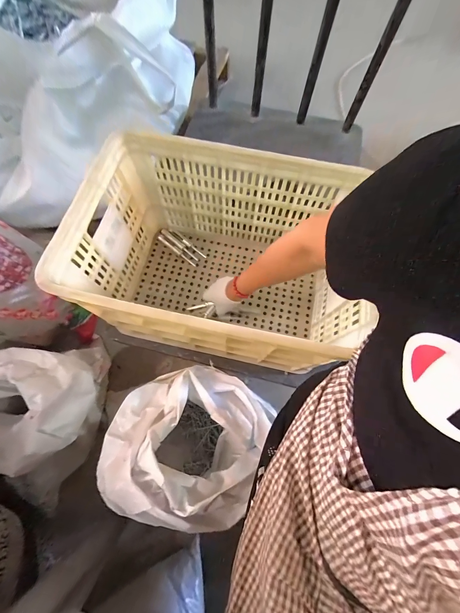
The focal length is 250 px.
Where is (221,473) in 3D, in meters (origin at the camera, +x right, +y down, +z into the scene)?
(-0.017, 0.357, 0.527)

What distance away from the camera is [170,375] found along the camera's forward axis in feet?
1.92

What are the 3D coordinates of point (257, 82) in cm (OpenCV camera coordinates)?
(9.0, -73.2, 80.7)

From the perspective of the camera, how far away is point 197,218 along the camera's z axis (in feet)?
2.19

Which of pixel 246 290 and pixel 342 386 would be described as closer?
pixel 342 386

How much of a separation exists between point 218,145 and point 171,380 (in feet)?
1.66

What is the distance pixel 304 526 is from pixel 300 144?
1123 mm

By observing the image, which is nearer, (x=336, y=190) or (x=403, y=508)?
(x=403, y=508)

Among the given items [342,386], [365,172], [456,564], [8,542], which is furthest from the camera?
[8,542]

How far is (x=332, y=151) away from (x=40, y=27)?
1.24 metres

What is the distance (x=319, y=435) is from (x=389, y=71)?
3.444 ft

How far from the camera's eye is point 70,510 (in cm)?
62.5

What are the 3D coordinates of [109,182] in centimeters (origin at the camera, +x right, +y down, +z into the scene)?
(-23.5, -24.2, 48.0)

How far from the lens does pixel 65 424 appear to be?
1.767ft

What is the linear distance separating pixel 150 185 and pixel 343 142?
0.82 m

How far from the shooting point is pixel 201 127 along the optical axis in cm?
96.7

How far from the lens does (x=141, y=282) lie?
0.68 meters

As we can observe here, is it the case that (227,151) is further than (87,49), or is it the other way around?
(87,49)

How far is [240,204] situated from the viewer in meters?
0.59

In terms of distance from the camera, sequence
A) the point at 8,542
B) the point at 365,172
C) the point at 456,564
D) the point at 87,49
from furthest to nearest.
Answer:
the point at 87,49, the point at 8,542, the point at 365,172, the point at 456,564

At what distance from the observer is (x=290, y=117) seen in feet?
3.01

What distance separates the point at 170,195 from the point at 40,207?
424 millimetres

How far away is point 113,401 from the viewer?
760 mm
